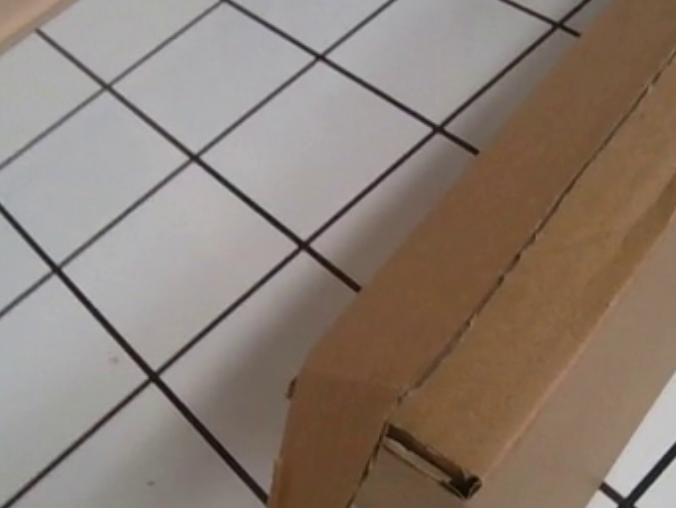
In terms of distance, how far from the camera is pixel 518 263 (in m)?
0.18

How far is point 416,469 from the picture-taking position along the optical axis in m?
0.16

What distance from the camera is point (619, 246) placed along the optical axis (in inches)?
7.00

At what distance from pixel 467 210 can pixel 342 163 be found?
248 millimetres

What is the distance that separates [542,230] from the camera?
0.18 metres

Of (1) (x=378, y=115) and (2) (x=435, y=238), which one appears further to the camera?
(1) (x=378, y=115)

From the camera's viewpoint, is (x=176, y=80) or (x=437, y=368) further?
(x=176, y=80)

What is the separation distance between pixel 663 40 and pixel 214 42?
1.182 ft

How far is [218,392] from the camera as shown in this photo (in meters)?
0.37

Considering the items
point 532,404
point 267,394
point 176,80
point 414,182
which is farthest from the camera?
point 176,80

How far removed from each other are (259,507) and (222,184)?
0.620ft

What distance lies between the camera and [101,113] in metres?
0.51

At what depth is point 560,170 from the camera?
191 millimetres

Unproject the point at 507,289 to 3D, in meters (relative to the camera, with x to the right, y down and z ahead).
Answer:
(0.038, 0.008, 0.175)

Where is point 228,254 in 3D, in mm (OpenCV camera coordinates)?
(-57, 1, 415)

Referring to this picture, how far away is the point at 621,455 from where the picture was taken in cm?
30.5

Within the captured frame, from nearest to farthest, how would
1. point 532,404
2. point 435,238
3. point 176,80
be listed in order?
point 532,404
point 435,238
point 176,80

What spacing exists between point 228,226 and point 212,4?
0.632 feet

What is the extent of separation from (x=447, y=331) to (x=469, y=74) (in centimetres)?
30.8

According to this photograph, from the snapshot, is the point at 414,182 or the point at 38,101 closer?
the point at 414,182

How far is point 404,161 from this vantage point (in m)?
0.42

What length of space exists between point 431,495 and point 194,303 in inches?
9.82

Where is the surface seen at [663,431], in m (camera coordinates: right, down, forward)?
(0.132, 0.072, 0.306)
